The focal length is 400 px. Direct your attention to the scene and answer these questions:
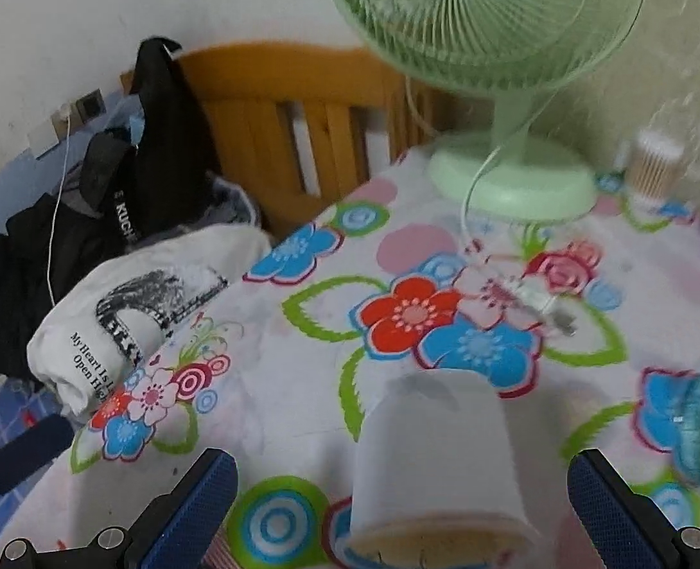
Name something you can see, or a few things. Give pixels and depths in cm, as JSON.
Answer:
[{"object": "white paper cup", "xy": [438, 466], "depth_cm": 11.5}, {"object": "flowered counter", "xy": [304, 363], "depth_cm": 23.7}]

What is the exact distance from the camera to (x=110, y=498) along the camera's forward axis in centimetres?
18.4

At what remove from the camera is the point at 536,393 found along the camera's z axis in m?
0.197

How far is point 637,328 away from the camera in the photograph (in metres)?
0.216

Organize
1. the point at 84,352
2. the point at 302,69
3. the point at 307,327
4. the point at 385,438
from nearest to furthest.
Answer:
1. the point at 385,438
2. the point at 307,327
3. the point at 84,352
4. the point at 302,69

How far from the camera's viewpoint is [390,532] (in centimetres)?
10.3

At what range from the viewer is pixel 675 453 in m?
0.149

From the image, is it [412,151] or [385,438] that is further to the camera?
[412,151]

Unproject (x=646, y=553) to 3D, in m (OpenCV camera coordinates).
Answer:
(0.059, 0.053, 0.049)

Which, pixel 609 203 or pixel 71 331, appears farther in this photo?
pixel 71 331

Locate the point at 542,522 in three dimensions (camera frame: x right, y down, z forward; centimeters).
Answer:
(8.9, 11.0, 14.4)

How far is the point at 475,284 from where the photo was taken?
0.266 m

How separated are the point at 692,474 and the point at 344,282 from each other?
0.848 feet

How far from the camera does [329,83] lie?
0.519 meters

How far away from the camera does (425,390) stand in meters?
0.145

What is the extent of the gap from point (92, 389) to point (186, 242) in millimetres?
289

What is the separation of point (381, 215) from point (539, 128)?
23.9 centimetres

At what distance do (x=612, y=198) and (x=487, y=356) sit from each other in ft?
0.840
